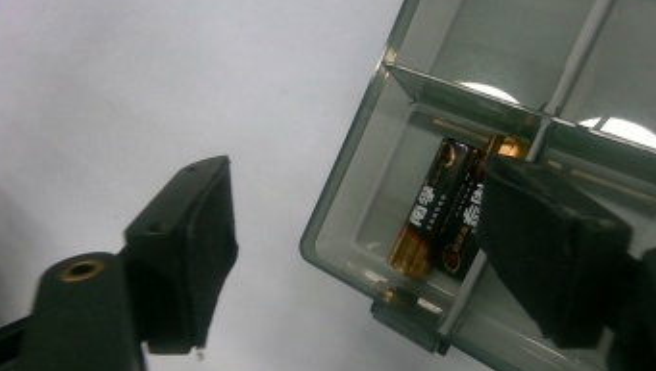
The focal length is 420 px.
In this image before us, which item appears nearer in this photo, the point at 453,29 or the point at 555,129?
the point at 555,129

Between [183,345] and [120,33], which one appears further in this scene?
[120,33]

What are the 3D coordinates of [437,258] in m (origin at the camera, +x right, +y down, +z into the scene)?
(0.038, 0.025, 0.143)

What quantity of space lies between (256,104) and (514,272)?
0.14m

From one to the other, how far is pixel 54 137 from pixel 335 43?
18.7 centimetres

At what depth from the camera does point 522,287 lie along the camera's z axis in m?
0.08

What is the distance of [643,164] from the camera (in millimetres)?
111

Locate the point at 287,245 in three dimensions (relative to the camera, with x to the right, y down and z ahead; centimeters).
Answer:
(-1.7, 2.6, 17.9)

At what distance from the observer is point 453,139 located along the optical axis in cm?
13.8

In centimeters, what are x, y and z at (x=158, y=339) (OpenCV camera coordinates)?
(-3.0, 2.7, 7.3)

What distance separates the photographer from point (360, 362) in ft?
0.53

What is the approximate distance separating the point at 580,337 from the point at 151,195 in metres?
0.20

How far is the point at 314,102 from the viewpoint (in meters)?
0.18

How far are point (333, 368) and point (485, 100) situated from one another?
117 mm

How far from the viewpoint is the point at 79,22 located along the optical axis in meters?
0.25

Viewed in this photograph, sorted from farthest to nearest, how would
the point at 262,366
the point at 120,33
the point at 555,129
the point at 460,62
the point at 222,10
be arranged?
the point at 120,33 > the point at 222,10 > the point at 262,366 > the point at 460,62 > the point at 555,129

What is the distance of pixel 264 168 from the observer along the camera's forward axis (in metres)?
0.19

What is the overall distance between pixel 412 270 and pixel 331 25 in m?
0.11

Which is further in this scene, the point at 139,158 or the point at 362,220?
the point at 139,158

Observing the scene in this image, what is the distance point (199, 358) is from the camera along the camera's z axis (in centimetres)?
19.5

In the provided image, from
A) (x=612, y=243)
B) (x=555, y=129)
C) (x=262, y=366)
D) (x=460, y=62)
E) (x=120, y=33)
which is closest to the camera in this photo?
(x=612, y=243)

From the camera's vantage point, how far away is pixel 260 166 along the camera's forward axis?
18.8cm

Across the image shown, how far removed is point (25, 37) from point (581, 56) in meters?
0.32
